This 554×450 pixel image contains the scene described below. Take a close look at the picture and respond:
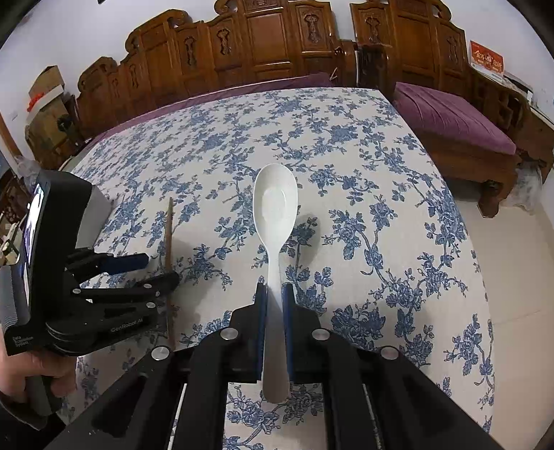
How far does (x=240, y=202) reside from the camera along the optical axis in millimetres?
264

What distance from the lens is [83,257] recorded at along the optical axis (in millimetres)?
150

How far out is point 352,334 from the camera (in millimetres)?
151

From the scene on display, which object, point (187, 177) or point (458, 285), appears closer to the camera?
point (458, 285)

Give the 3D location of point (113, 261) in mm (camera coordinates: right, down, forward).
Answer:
(-164, 34, 177)

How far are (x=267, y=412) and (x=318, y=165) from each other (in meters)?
0.28

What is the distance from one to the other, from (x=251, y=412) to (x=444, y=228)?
0.26 m

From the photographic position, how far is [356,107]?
40.2 centimetres

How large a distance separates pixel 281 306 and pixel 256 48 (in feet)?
4.22

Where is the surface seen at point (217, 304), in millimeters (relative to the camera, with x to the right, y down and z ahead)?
(-54, 71, 186)

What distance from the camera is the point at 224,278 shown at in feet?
0.66

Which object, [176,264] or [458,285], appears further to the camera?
[176,264]

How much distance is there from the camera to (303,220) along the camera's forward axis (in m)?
0.23

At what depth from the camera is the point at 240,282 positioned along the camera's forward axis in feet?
0.65

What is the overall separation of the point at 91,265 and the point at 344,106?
1.656ft

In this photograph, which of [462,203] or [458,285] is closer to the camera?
[458,285]

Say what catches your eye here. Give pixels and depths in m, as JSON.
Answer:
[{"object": "white spoon", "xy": [275, 206], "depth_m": 0.159}]

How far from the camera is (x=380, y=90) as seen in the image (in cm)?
56.5
